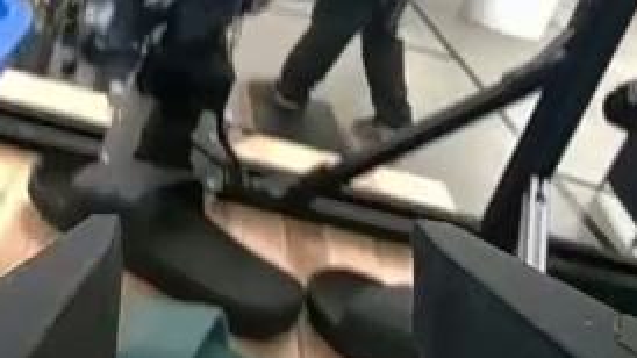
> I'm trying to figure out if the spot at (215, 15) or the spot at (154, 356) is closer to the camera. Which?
spot at (154, 356)
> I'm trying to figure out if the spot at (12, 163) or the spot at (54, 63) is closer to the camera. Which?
spot at (12, 163)
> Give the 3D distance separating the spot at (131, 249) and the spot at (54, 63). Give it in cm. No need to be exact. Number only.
197
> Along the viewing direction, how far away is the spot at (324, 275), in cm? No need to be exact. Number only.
66
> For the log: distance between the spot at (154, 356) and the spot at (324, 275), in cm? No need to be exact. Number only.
23
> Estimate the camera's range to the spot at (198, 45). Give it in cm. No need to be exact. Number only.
62
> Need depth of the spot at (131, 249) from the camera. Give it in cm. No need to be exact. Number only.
61
